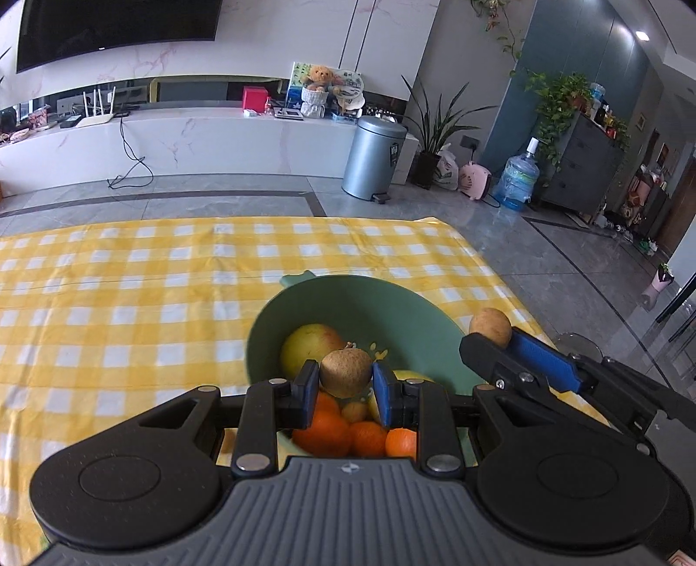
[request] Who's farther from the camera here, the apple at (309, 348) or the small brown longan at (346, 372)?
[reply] Farther: the apple
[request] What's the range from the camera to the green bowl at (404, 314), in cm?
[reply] 32.8 centimeters.
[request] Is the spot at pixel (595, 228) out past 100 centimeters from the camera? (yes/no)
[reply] Yes.
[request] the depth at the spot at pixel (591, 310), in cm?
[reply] Estimated at 141.5 centimeters.
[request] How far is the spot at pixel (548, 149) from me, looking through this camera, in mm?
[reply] Roughly 2050 millimeters from the viewpoint.
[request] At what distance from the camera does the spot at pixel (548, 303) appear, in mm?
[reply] It's about 1328 millimeters away.
